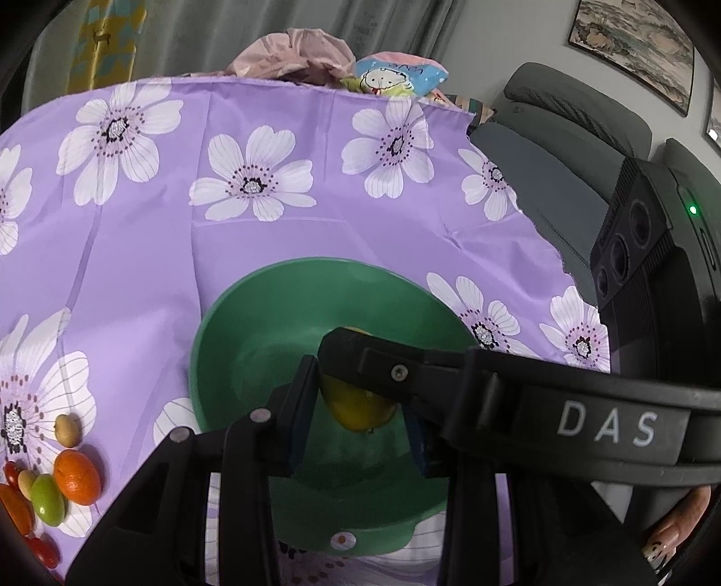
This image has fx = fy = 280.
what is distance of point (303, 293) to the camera 23.4 cm
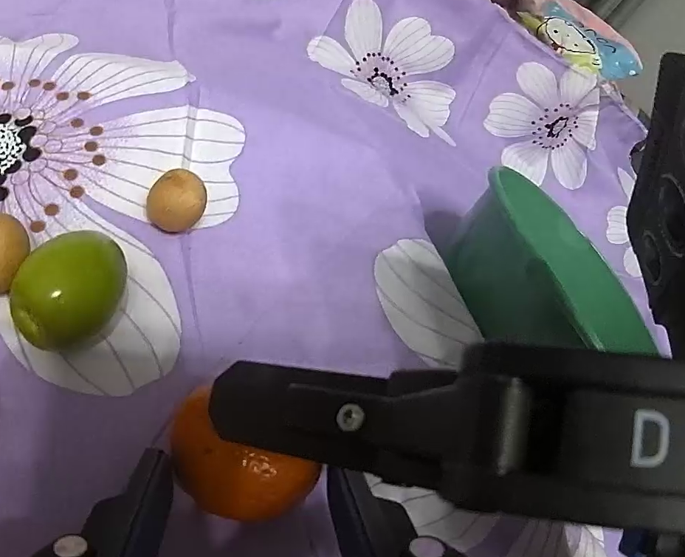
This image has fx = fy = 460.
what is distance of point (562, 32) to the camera 63.1 cm
